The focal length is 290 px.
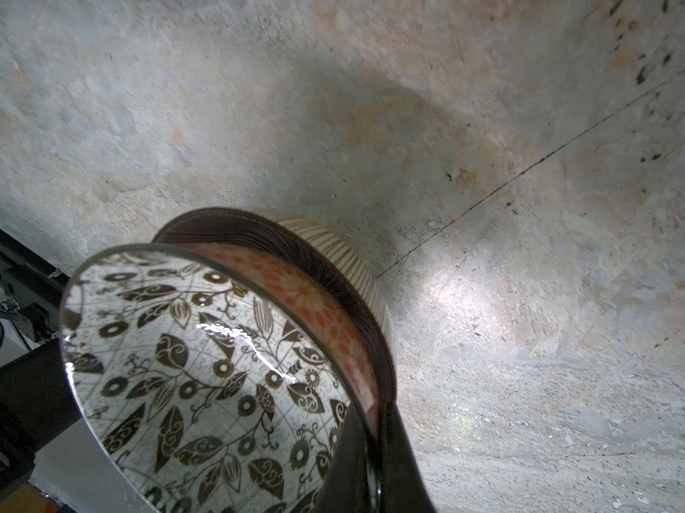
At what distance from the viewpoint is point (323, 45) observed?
0.396 ft

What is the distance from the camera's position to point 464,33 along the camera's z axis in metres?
0.10

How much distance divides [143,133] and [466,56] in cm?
17.4

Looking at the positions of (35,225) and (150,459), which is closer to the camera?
(150,459)

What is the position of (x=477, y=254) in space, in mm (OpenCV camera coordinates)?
(62, -1, 127)

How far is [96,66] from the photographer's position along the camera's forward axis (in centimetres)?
17.0

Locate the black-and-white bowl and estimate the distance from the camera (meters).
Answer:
(198, 364), 0.142 meters

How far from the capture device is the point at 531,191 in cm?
10.9

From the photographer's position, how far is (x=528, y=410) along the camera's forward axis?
14.6 centimetres

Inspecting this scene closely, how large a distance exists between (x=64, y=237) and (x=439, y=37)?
0.29 m

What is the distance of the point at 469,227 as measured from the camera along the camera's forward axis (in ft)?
0.41

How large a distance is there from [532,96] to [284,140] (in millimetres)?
106

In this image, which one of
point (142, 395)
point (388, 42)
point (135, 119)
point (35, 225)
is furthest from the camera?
point (35, 225)

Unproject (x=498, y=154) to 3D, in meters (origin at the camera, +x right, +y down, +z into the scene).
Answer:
(0.063, -0.038, 0.109)

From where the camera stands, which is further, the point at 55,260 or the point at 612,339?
the point at 55,260

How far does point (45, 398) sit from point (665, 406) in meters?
0.38

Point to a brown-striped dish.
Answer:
(349, 253)

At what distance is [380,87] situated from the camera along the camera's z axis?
11.8cm

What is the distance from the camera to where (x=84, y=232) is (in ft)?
0.76
